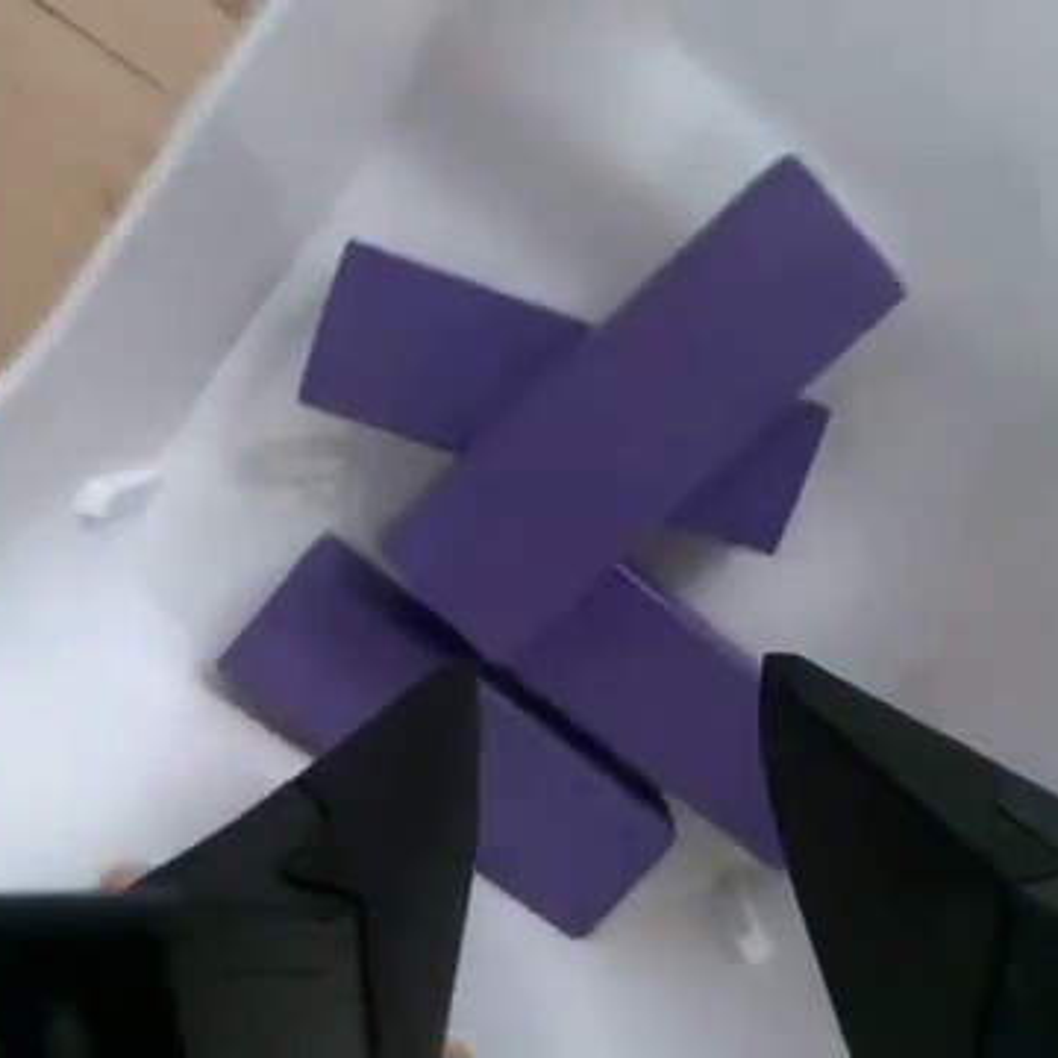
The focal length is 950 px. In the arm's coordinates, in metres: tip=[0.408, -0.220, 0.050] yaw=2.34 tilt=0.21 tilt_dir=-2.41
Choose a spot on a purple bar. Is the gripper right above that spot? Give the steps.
Purple bar: at (636, 671)
Where the gripper would land: (607, 617)
Offset right in the picture ≈ 0.004 m
Offset up in the picture ≈ -0.010 m
Picture right, in the arm's axes = (cos(yaw), sin(yaw)) = (cos(2.34), sin(2.34)) = (-0.696, 0.718)
Picture up, in the arm's axes = (-sin(yaw), cos(yaw)) = (-0.718, -0.696)
Move = offset right × picture right + offset up × picture up = 0.004 × (-0.696, 0.718) + (-0.010) × (-0.718, -0.696) = (0.004, 0.010) m
New position = tip + move = (0.408, -0.220) + (0.004, 0.010) = (0.412, -0.210) m
Length of the move = √(0.004² + 0.010²) = 0.011 m
Lined up (within 0.02 m)? 0.011 < 0.02, so yes
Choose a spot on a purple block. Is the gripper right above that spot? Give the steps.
Purple block: at (768, 295)
Where the gripper would land: (607, 617)
Offset right in the picture ≈ 0.020 m
Offset up in the picture ≈ 0.046 m
Picture right, in the arm's axes = (cos(yaw), sin(yaw)) = (cos(2.34), sin(2.34)) = (-0.696, 0.718)
Picture up, in the arm's axes = (-sin(yaw), cos(yaw)) = (-0.718, -0.696)
Move = offset right × picture right + offset up × picture up = 0.020 × (-0.696, 0.718) + 0.046 × (-0.718, -0.696) = (-0.047, -0.018) m
New position = tip + move = (0.408, -0.220) + (-0.047, -0.018) = (0.361, -0.238) m
Length of the move = √((-0.047)² + (-0.018)²) = 0.050 m
Lined up (within 0.02 m)? 0.050 ≥ 0.02, so no
